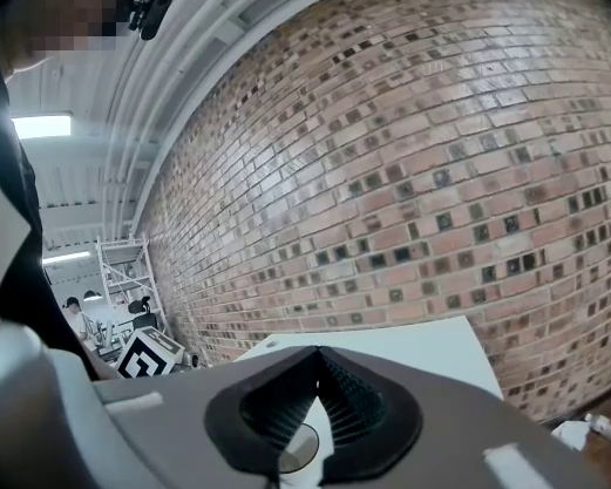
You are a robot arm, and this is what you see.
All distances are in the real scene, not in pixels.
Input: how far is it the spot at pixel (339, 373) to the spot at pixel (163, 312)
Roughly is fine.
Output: Around 105 inches.
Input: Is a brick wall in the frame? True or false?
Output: true
